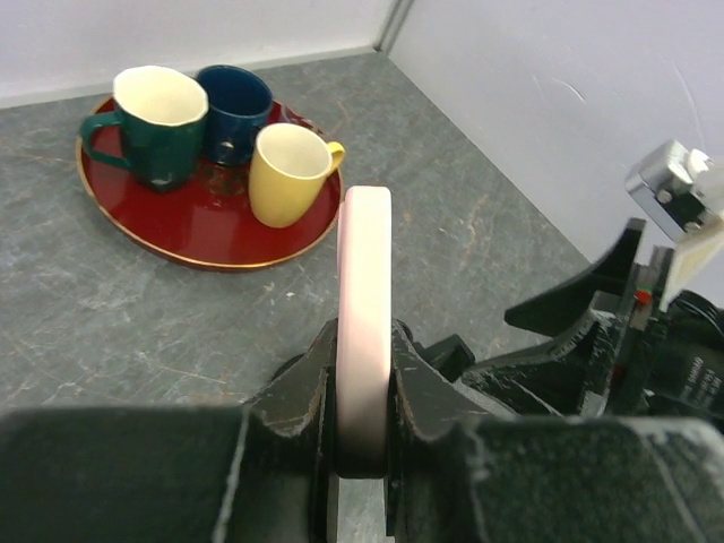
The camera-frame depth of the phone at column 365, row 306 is 10.1 cm.
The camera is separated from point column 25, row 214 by 43.2 cm.
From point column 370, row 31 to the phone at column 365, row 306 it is 89.7 cm.
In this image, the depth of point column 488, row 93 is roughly 80.7 cm.
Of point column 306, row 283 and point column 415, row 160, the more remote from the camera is point column 415, row 160.
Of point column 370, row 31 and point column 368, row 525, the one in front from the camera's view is point column 368, row 525.
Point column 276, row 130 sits 47.7 cm from the camera.
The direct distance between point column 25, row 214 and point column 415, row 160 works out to 52.4 cm.
